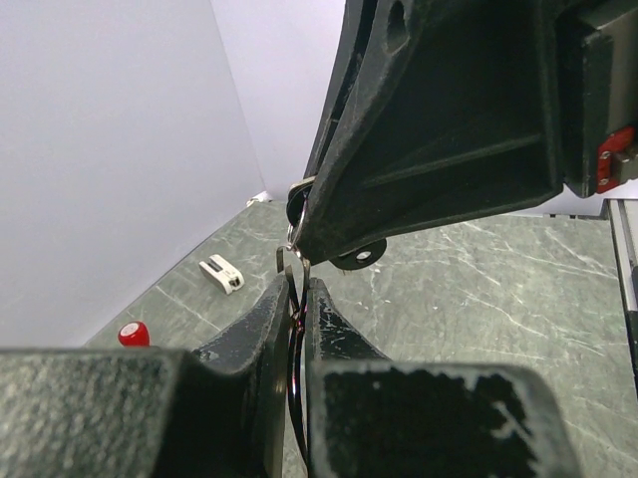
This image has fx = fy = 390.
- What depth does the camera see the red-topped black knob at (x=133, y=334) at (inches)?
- I'd say 19.5 inches.
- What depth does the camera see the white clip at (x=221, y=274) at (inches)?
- I'd say 25.7 inches.
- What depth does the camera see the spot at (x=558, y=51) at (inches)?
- I'd say 3.1 inches.
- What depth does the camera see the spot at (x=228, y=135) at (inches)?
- I'd say 34.1 inches.
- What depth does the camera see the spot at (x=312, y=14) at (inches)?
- I'd say 27.4 inches.
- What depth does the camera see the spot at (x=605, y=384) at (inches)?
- I'd say 15.3 inches.
